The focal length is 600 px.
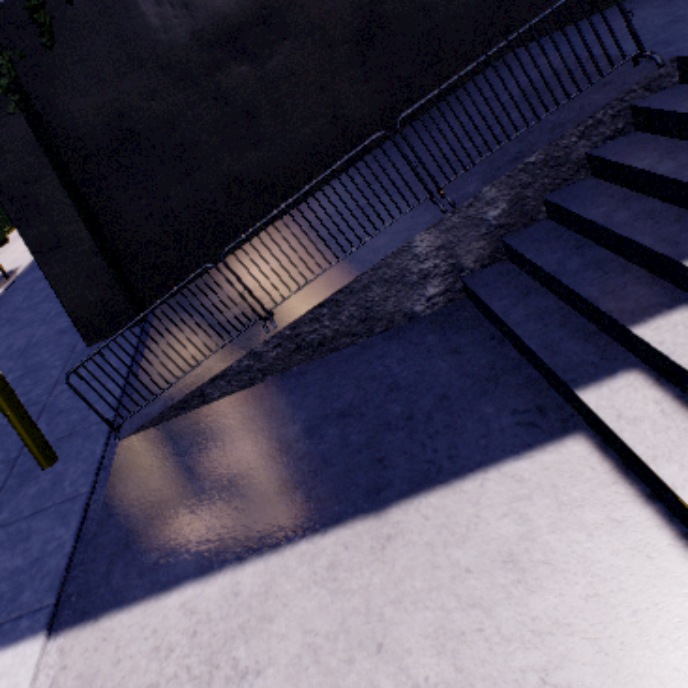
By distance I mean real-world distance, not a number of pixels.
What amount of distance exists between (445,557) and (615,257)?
9.21ft

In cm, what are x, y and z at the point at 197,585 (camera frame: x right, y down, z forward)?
(-107, 168, 447)

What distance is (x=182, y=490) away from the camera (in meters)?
5.41

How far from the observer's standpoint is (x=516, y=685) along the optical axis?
3315 mm

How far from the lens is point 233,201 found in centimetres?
893

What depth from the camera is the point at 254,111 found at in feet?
27.4

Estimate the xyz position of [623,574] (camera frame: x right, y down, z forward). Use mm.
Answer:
(1420, 1157, 3588)

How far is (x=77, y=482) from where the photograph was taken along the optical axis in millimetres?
6014

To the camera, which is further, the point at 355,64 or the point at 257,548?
the point at 355,64

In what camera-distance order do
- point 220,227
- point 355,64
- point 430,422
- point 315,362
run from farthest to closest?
1. point 220,227
2. point 355,64
3. point 315,362
4. point 430,422

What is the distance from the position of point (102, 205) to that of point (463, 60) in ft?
19.1

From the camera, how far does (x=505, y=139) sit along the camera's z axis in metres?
6.45

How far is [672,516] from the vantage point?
3764 millimetres

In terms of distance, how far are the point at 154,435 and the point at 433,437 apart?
9.95 feet

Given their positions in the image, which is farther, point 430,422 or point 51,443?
point 51,443

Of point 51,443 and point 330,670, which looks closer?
point 330,670

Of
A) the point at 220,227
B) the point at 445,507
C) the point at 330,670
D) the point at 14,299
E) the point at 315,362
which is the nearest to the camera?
the point at 330,670

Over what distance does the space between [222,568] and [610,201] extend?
439 centimetres

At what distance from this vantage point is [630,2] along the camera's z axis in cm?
839

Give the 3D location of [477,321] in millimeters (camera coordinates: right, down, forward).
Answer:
(1235, -263, 5996)

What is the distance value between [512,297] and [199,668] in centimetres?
383

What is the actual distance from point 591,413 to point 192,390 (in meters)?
3.81

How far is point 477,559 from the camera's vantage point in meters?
3.93
